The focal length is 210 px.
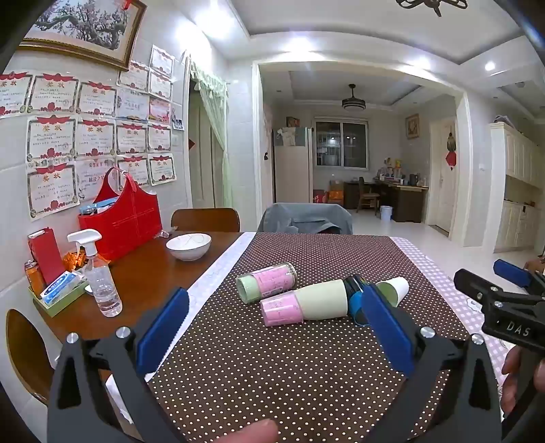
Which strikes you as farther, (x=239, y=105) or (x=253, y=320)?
(x=239, y=105)

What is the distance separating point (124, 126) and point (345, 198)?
4.551m

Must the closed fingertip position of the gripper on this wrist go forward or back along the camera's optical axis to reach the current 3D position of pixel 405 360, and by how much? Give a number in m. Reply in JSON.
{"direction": "back", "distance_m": 0.072}

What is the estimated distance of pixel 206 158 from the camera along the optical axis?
2.323 m

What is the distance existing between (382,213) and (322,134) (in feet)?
8.147

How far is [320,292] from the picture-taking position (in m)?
0.375

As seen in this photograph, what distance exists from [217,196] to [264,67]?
1825mm

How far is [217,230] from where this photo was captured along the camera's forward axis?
1.102 meters

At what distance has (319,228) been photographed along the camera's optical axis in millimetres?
1097

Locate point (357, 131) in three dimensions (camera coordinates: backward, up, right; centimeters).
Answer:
(-456.1, 242.5, 207.3)

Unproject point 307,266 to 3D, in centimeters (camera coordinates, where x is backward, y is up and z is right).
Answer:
(-62.0, -11.6, 10.0)

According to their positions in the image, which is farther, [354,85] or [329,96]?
[329,96]

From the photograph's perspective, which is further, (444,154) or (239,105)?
(444,154)

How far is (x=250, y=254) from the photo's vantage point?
0.722m

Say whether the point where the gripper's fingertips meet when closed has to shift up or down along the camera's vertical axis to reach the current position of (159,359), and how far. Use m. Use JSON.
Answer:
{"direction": "down", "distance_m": 0.023}

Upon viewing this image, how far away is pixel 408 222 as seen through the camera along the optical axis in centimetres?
352.3

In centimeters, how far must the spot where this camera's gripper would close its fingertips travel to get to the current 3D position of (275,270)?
35.5

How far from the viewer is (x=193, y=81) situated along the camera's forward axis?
4.877ft

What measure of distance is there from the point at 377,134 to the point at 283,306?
541.1 centimetres

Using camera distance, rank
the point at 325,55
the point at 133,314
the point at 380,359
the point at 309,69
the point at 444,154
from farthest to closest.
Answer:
1. the point at 444,154
2. the point at 309,69
3. the point at 325,55
4. the point at 133,314
5. the point at 380,359

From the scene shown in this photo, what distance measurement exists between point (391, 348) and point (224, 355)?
317 millimetres

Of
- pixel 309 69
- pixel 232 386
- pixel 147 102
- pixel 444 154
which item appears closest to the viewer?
pixel 232 386

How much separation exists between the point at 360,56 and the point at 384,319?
2996 millimetres

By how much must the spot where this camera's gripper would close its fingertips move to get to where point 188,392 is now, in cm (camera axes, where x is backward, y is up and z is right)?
(-8.9, -20.9, -12.6)

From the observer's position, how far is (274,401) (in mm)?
217

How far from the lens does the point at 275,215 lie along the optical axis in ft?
3.768

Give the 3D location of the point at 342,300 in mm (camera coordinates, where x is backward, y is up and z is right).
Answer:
(-357, -133, 125)
